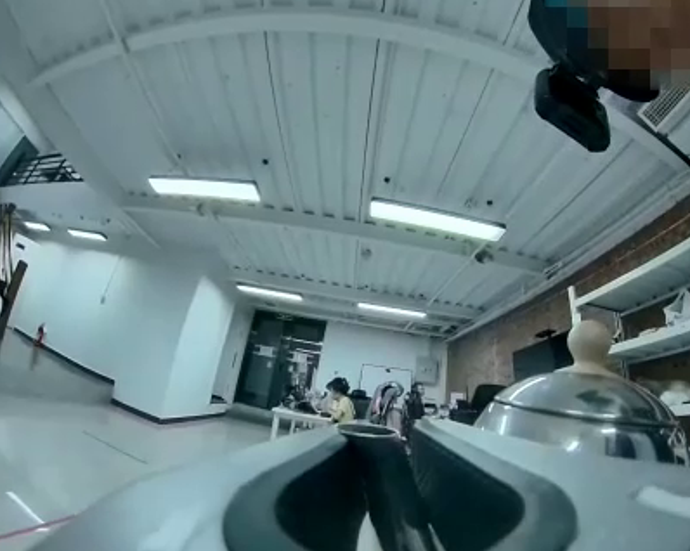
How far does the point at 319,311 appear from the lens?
514.8cm

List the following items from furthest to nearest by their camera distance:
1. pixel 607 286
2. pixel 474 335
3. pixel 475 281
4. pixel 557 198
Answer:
pixel 474 335, pixel 475 281, pixel 557 198, pixel 607 286

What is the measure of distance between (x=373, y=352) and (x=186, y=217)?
3873 mm

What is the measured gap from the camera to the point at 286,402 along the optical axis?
8.924 ft

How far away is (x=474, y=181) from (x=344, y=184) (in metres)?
1.22

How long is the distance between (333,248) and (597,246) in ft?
10.37

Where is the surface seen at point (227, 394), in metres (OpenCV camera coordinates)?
(-2.352, 2.273, 4.752)

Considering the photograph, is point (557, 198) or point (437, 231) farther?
point (437, 231)

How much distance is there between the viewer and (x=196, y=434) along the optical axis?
323.1 centimetres

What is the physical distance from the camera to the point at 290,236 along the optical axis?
3.59 m

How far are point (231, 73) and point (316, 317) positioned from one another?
4221 millimetres

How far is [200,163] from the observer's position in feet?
8.42

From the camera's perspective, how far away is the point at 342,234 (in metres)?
2.92

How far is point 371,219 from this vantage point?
2.89 metres

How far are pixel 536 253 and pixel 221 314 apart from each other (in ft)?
17.20

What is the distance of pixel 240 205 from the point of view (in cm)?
307.9

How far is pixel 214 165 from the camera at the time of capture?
2.56 metres

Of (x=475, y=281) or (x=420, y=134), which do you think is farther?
(x=475, y=281)

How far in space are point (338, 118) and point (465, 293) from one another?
3.46 metres

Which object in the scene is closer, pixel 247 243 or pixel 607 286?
pixel 607 286

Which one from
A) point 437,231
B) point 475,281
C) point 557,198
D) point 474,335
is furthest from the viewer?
point 474,335

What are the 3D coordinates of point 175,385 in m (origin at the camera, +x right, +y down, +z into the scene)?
(-2.616, 1.607, 3.546)

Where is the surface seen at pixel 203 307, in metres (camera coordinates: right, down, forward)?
(-2.387, 0.510, 4.240)
